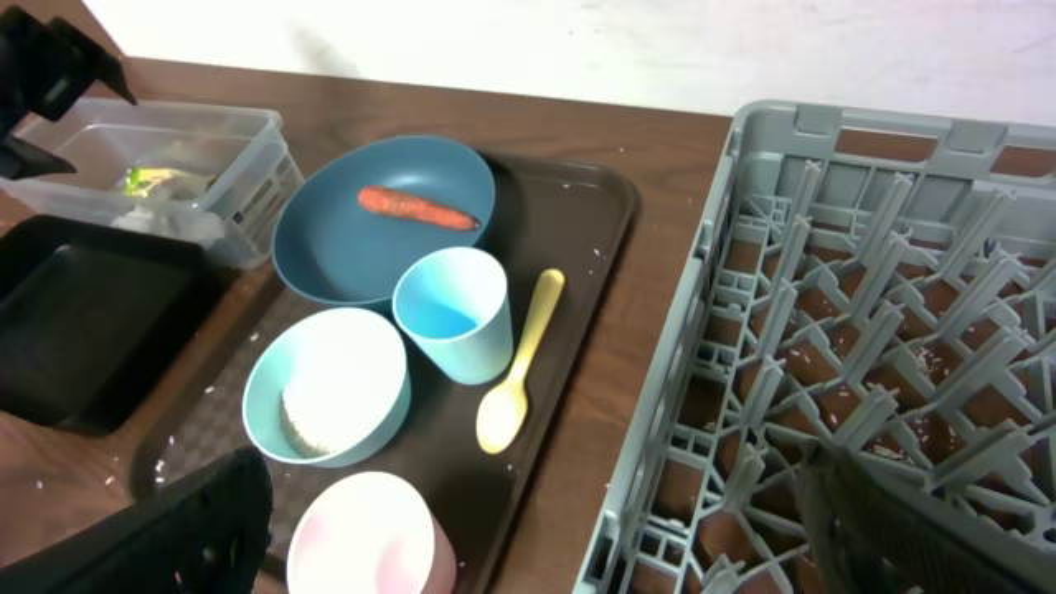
- the light blue cup at (449, 297) physical width (cm): 7.4
- the light blue cup at (449, 297) → the spoon at (504, 405) length (cm): 8.7
- the brown tray at (566, 203) → the bowl at (347, 248) length (cm): 21.3
- distance from camera to the light blue cup at (449, 297) (cm): 39.4
- depth at the spoon at (504, 405) (cm): 38.4
